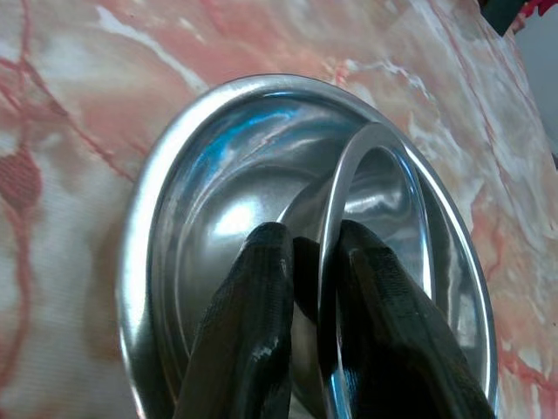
Checking: how far is the smaller steel bowl at (375, 201) from my camera right now? The range from the camera to the smaller steel bowl at (375, 201) is 16.3 cm.
Camera-to-spot at pixel (72, 302) range? The spot at pixel (72, 302) lies at roughly 12.1 cm from the camera.
Judging from the image, how far is the spot at pixel (530, 371) from the smaller steel bowl at (375, 201)? The distance of the spot at pixel (530, 371) from the smaller steel bowl at (375, 201) is about 22.9 cm.
Depth reading at the spot at pixel (530, 371)? Judging by eye, the spot at pixel (530, 371) is 27.6 cm from the camera.
From this vantage point, how far off is the spot at pixel (199, 25)? Judging by eye, the spot at pixel (199, 25) is 20.3 cm from the camera.
How far into the scene is the spot at pixel (330, 401), counting from the camera? The depth of the spot at pixel (330, 401) is 7.6 cm.
please estimate depth for the spot at pixel (141, 351) The camera's distance to the spot at pixel (141, 351) comes out to 10.0 cm.
Q: distance between the spot at pixel (199, 25) and the spot at pixel (330, 401)? The distance from the spot at pixel (199, 25) to the spot at pixel (330, 401) is 20.3 cm.
